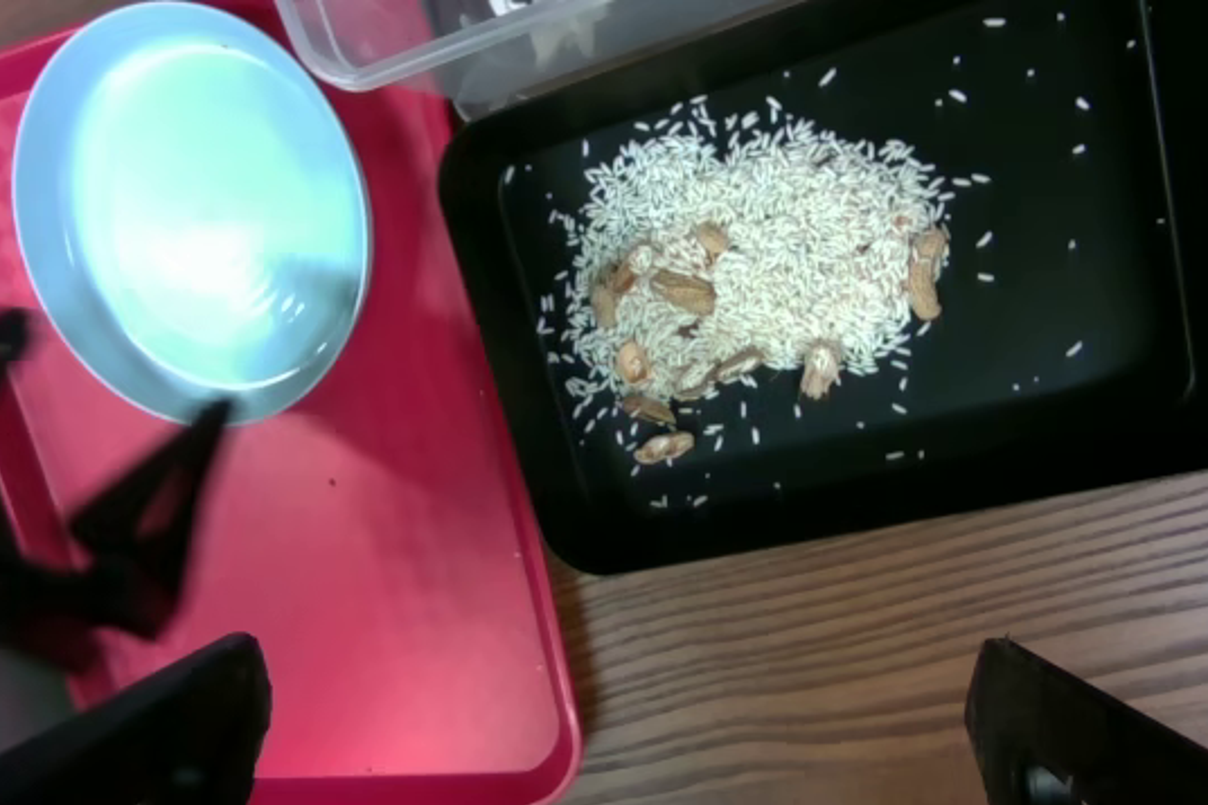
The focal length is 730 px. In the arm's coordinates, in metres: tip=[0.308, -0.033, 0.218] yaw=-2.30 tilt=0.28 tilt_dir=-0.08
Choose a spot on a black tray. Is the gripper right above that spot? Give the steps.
Black tray: pixel (1168, 402)
Going straight down, the gripper lands at: (712, 382)
Offset right in the picture ≈ 0.175 m
Offset up in the picture ≈ -0.003 m
Picture right, in the arm's axes = (cos(yaw), sin(yaw)) = (cos(-2.30), sin(-2.30)) = (-0.666, -0.746)
Picture up, in the arm's axes = (-sin(yaw), cos(yaw)) = (0.746, -0.666)
Move = offset right × picture right + offset up × picture up = 0.175 × (-0.666, -0.746) + (-0.003) × (0.746, -0.666) = (-0.119, -0.129) m
Target = tip + move = (0.308, -0.033) + (-0.119, -0.129) = (0.189, -0.162) m
Length of the move = √((-0.119)² + (-0.129)²) = 0.176 m
Lined up (within 0.02 m)? 0.176 ≥ 0.02, so no
